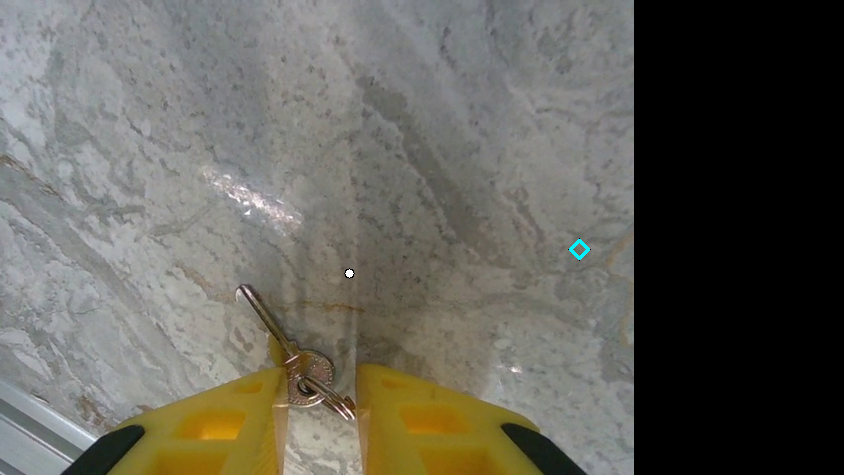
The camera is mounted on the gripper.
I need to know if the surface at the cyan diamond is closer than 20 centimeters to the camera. yes
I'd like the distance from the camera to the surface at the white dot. 8.6 centimeters
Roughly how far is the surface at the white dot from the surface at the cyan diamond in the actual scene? 4.5 centimeters
